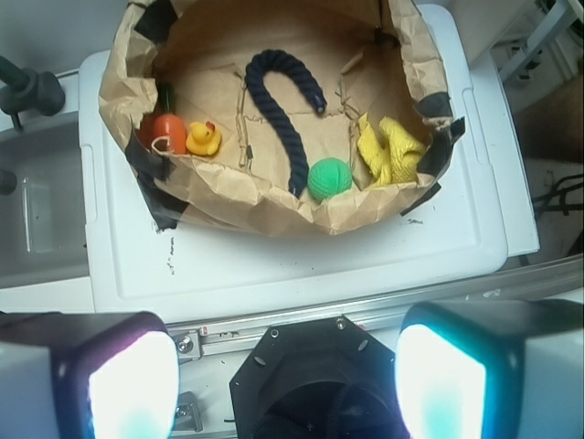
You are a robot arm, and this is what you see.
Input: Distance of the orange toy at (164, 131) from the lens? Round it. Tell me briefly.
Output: I'd say 28 cm.
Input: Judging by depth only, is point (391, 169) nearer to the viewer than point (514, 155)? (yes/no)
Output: Yes
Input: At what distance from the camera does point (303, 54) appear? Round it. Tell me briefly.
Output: Roughly 31 cm from the viewpoint.
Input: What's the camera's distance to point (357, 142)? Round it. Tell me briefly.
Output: Close to 29 cm.
